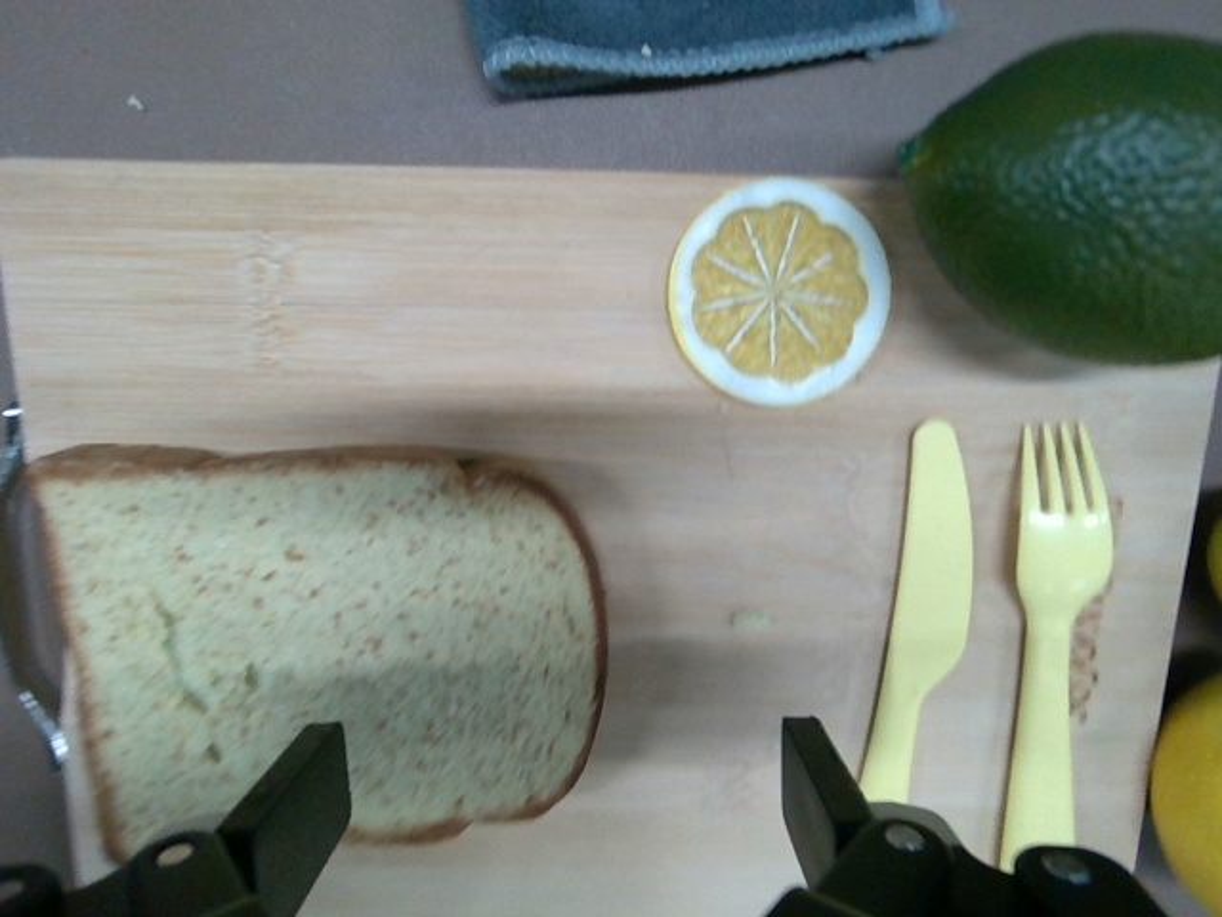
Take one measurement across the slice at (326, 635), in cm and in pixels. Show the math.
Physical size: about 14.3 cm
Edges: (68, 665), (601, 604)
Size in the image = sqrt((601 - 68)^2 + (665 - 604)^2) = 536 px
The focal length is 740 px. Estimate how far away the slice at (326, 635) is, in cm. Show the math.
Depth = focal length * physical size / size in the image = 740 * 14.3 / 536 = 19.7 cm
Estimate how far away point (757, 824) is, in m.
0.225
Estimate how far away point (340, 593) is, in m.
0.193
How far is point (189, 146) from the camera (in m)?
0.195
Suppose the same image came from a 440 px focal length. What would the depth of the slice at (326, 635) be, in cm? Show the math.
Depth = focal length * physical size / size in the image = 440 * 14.3 / 536 = 11.7 cm
